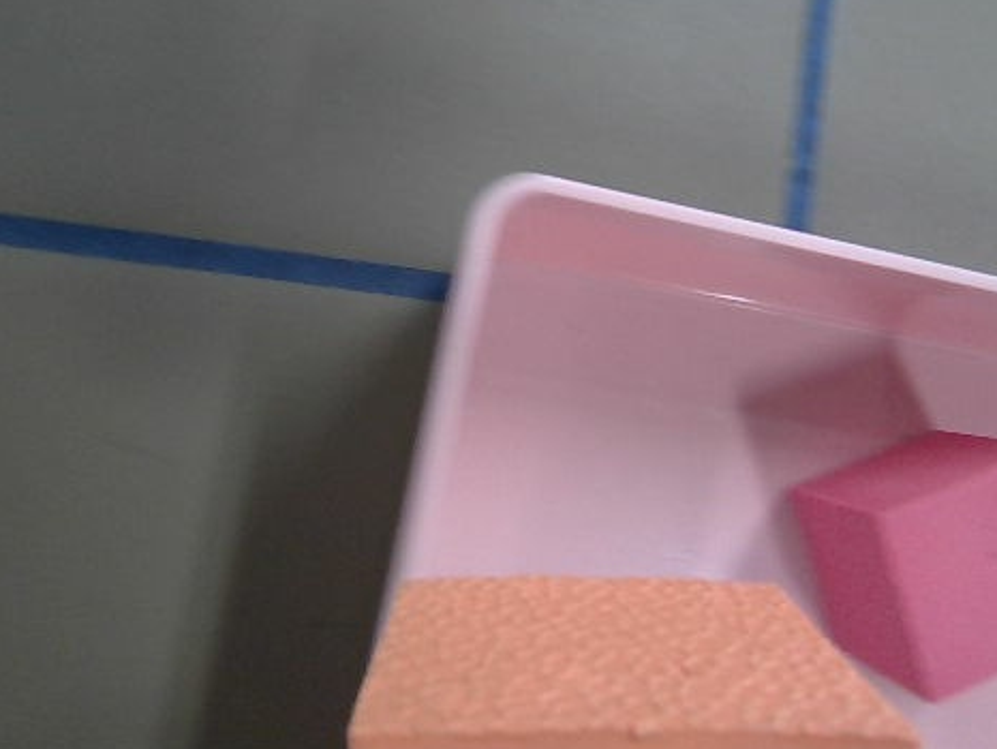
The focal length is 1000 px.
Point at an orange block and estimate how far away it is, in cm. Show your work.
Pixel: (636, 709)
Endpoints: (358, 700), (884, 700)
Span in the image = 884 − 358 = 526 px
True span ≈ 5.8 cm
Distance = focal length × true span ÷ span in the image = 1000 × 5.8 ÷ 526 = 11.0 cm
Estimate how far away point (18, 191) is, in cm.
30.8
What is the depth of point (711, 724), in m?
0.104
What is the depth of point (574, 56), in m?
0.344
